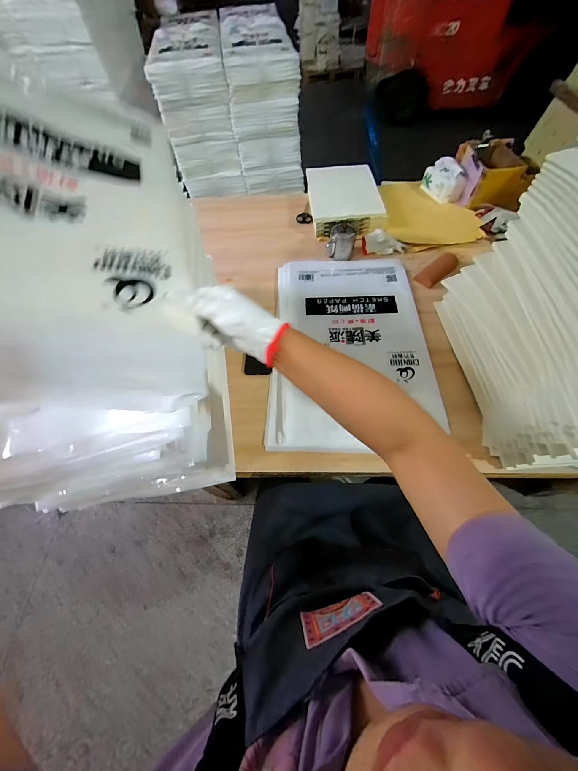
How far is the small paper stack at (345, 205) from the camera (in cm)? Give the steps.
Edges: (308, 202), (383, 202)
Actual span ≈ 29.8 cm
Apparent span = 383 - 308 = 75 px
Focal length ≈ 290 px
Distance from the camera = focal length × actual span / apparent span = 290 × 29.8 / 75 = 115.2 cm
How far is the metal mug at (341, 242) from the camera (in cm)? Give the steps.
Edges: (341, 222), (341, 261)
Actual span ≈ 13.6 cm
Apparent span = 261 - 222 = 39 px
Distance from the camera = focal length × actual span / apparent span = 290 × 13.6 / 39 = 101.1 cm
